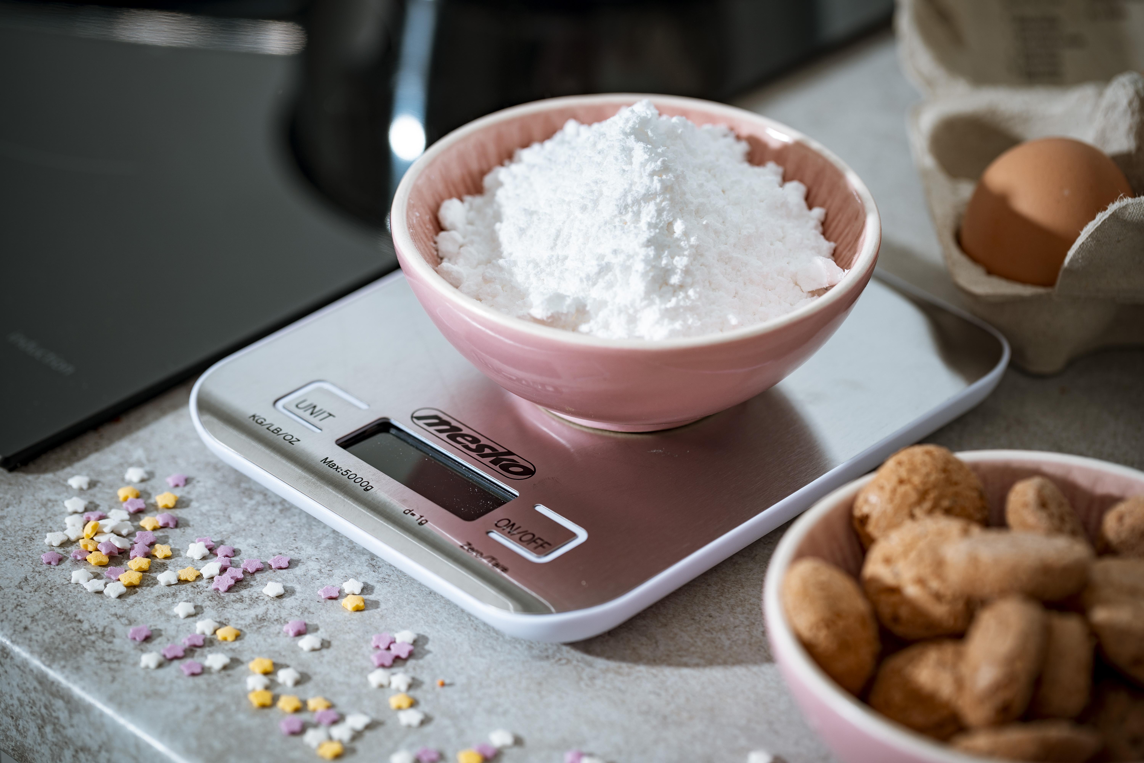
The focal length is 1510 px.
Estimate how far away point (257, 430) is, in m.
0.45
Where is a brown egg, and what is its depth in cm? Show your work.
Pixel: (1036, 206)
Edge pixels: (975, 259), (1103, 153)
Size in pixels = sqrt((1103 - 975)**2 + (259 - 153)**2) = 166 px
Actual size ~ 5.2 cm
Depth = focal length * actual size / size in pixels = 1510 * 5.2 / 166 = 47.3 cm
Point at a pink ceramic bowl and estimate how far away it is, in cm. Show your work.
Pixel: (627, 363)
Edge pixels: (397, 256), (857, 294)
Size in pixels = sqrt((857 - 397)**2 + (294 - 256)**2) = 462 px
Actual size ~ 12.5 cm
Depth = focal length * actual size / size in pixels = 1510 * 12.5 / 462 = 40.9 cm
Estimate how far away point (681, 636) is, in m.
0.40
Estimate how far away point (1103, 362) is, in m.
0.51
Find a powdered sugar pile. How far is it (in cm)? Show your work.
Pixel: (636, 231)
Edge pixels: (444, 228), (832, 245)
Size in pixels = sqrt((832 - 444)**2 + (245 - 228)**2) = 388 px
Actual size ~ 10.7 cm
Depth = focal length * actual size / size in pixels = 1510 * 10.7 / 388 = 41.6 cm
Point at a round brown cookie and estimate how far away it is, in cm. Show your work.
Pixel: (1016, 565)
Edge pixels: (944, 564), (1088, 565)
Size in pixels = sqrt((1088 - 944)**2 + (565 - 564)**2) = 144 px
Actual size ~ 3.2 cm
Depth = focal length * actual size / size in pixels = 1510 * 3.2 / 144 = 33.6 cm
